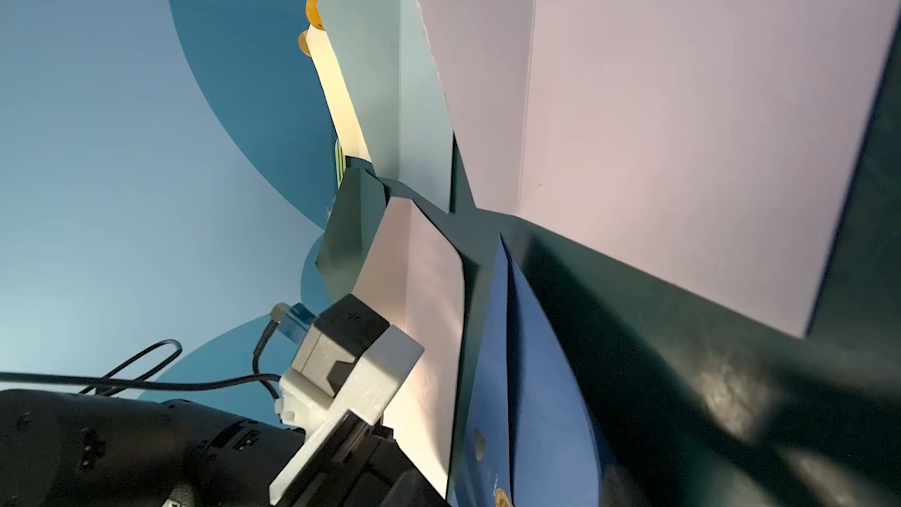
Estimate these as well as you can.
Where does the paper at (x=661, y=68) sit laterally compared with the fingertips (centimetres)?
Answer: 3.8 centimetres to the right
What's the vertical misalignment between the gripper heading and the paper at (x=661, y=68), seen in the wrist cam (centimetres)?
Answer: 8.4 centimetres up
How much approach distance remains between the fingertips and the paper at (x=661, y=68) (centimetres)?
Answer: about 4.8 centimetres
